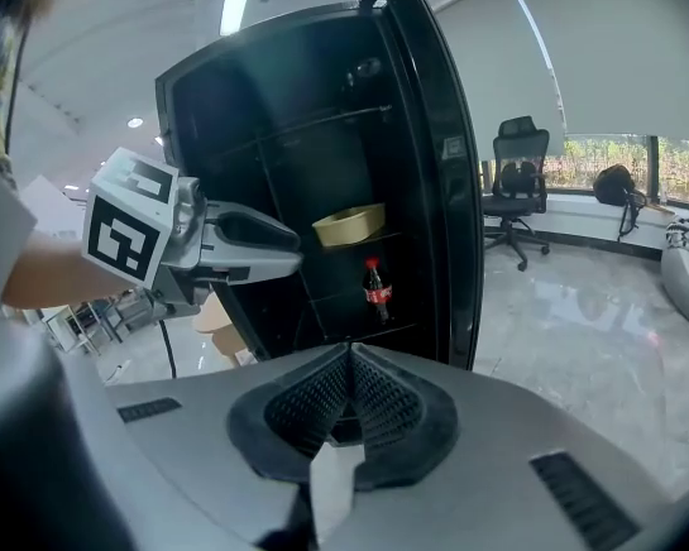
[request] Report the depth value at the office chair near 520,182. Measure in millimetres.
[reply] 1070 millimetres
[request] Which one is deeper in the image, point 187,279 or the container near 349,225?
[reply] the container near 349,225
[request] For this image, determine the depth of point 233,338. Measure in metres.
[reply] 0.634 metres
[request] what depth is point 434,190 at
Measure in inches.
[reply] 8.1 inches
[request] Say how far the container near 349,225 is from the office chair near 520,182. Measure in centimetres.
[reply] 169.4 centimetres
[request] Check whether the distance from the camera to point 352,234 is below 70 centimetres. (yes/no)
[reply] yes
